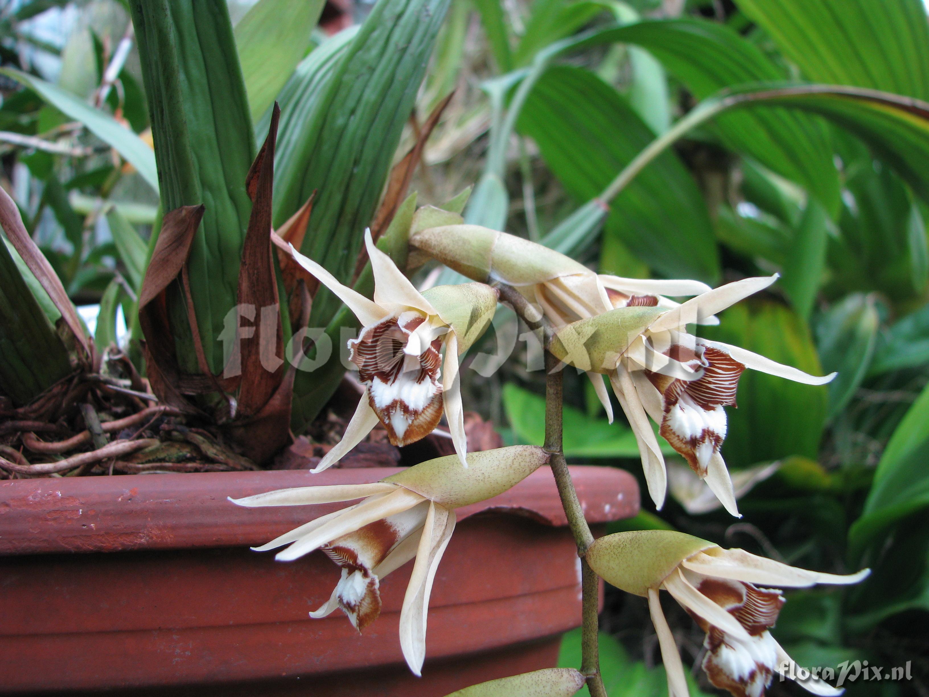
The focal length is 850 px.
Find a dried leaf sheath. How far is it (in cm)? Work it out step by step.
Pixel: (260, 290)
Opposite edges: (254, 412), (274, 106)
Span in pixels = sqrt((274 - 254)**2 + (412 - 106)**2) = 307 px
Real span ~ 7.5 cm
Depth = focal length * real span / span in pixels = 850 * 7.5 / 307 = 20.8 cm
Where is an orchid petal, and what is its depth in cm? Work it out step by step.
Pixel: (764, 570)
Opposite edges: (684, 560), (864, 577)
Span in pixels = sqrt((864 - 684)**2 + (577 - 560)**2) = 181 px
Real span ~ 3.3 cm
Depth = focal length * real span / span in pixels = 850 * 3.3 / 181 = 15.5 cm
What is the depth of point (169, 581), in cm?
18.5
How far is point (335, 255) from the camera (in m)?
0.24
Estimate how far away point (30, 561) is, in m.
0.18
